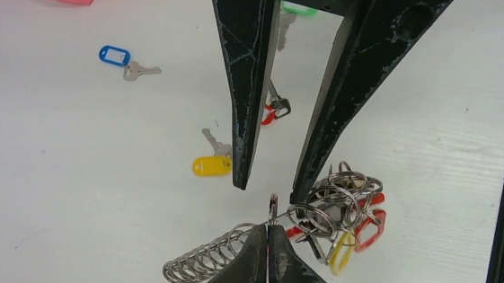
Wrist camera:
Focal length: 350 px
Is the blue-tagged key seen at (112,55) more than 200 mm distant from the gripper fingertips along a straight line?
Yes
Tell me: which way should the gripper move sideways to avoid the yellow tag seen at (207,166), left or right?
right
